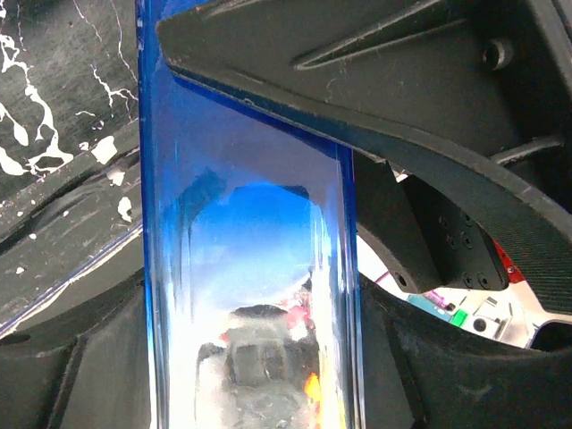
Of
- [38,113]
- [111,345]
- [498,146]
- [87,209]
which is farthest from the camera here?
[87,209]

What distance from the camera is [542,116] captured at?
96 mm

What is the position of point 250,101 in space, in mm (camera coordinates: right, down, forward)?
(-8, -27, 91)

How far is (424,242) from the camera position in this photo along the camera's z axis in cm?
15.0

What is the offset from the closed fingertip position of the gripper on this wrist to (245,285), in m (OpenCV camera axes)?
(0.002, -0.001, -0.048)

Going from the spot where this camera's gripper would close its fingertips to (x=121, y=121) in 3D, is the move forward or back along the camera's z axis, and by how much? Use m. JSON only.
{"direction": "forward", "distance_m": 0.121}

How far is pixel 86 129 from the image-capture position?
0.249 metres

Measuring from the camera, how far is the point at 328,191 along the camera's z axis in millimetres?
104

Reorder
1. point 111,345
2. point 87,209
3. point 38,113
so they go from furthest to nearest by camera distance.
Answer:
point 87,209 > point 38,113 > point 111,345

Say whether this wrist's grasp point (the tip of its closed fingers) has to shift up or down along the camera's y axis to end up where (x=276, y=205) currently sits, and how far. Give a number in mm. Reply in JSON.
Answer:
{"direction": "up", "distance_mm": 22}

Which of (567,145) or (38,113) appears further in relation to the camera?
(38,113)

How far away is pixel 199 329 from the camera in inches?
3.87

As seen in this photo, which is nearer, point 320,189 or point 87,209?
point 320,189

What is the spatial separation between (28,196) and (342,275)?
235mm

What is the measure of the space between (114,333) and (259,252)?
4.0 cm

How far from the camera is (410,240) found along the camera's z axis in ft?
0.489

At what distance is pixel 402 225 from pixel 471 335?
71 mm

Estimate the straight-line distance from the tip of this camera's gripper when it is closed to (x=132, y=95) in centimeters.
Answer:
18.1

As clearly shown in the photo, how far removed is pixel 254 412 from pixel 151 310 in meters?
0.038

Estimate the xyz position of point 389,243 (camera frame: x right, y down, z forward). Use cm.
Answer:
(3.8, 1.1, 14.7)

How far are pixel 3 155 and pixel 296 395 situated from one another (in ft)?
0.718

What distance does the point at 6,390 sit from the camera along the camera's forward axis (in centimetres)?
4.7

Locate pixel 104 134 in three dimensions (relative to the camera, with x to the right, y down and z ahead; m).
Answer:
(-0.128, -0.056, 0.263)

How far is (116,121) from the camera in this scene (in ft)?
0.871

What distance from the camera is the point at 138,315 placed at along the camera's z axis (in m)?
0.095

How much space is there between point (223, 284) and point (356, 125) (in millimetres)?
51

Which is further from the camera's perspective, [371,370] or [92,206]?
[92,206]
